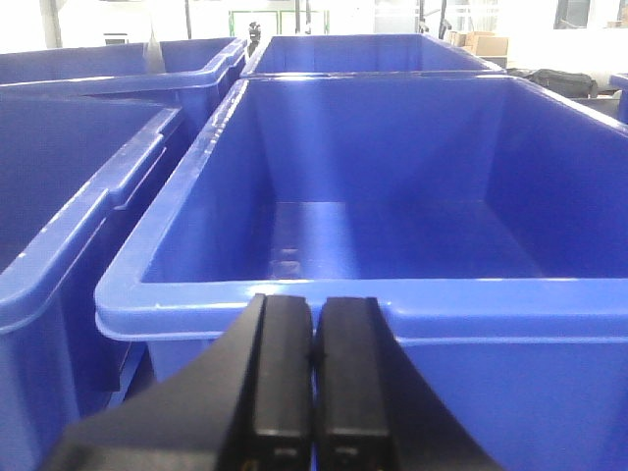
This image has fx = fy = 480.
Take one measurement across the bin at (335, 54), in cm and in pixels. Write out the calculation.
True size ≈ 34.4 cm
Endpoints: (252, 56), (469, 53)
Size in pixels = sqrt((469 - 252)^2 + (56 - 53)^2) = 217 px
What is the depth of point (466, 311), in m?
0.19
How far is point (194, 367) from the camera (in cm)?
8.4
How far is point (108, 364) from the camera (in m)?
0.31
